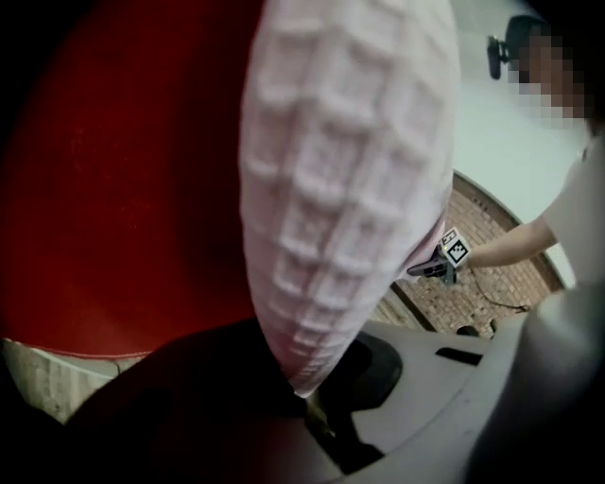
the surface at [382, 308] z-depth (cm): 124
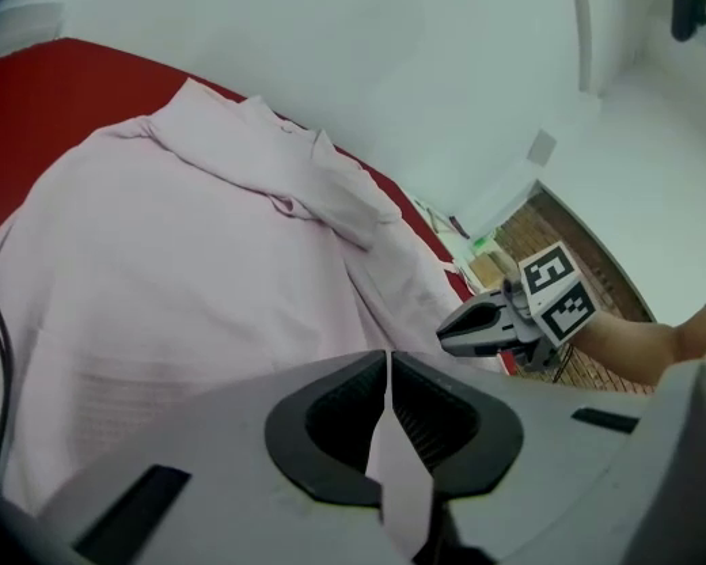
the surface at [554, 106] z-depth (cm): 58
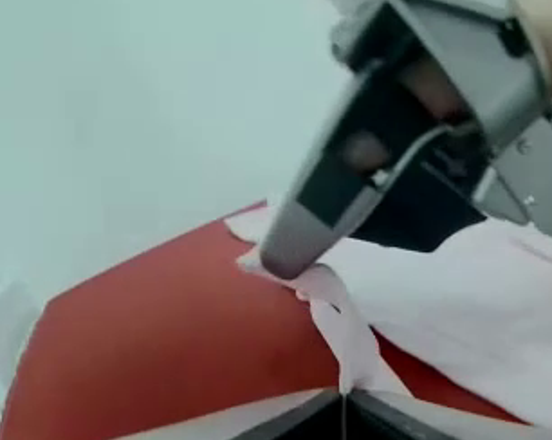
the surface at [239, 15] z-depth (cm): 68
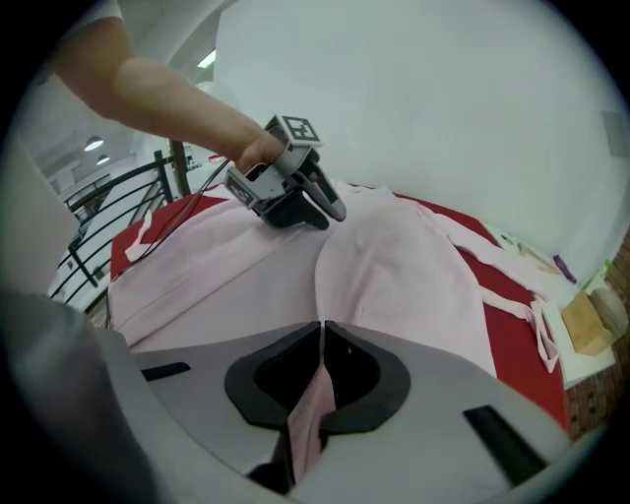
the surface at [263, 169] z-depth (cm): 18
